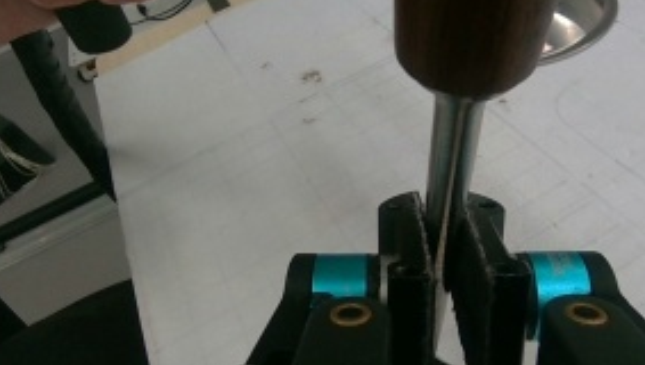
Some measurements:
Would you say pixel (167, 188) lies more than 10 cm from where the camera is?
yes

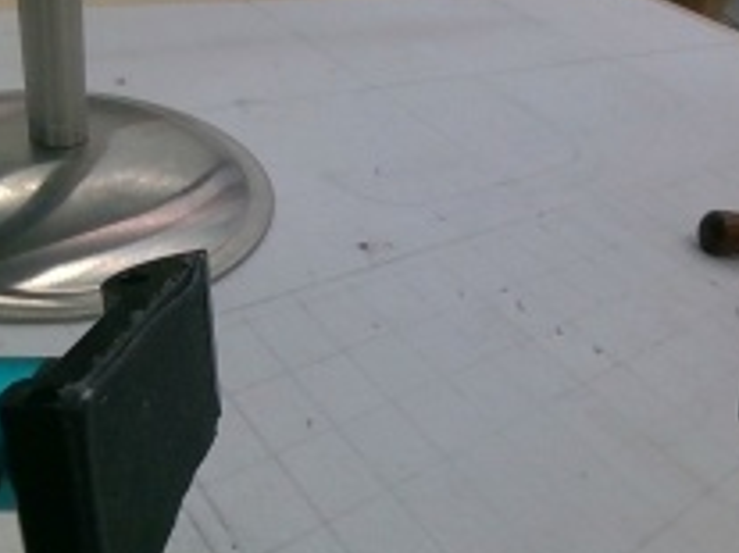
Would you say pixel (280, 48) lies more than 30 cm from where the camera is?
yes

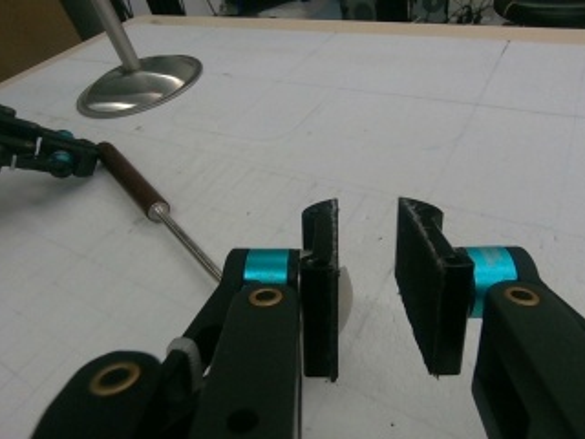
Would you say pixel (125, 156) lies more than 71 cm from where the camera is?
no

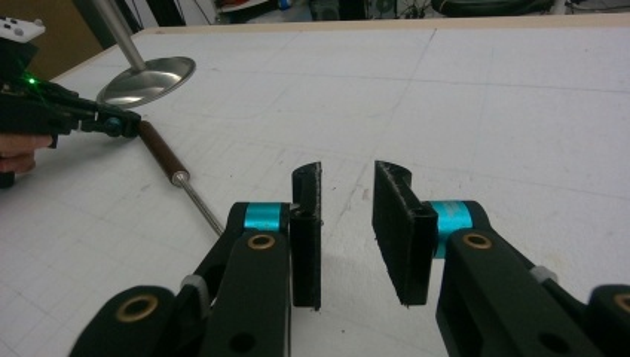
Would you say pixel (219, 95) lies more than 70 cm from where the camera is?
no

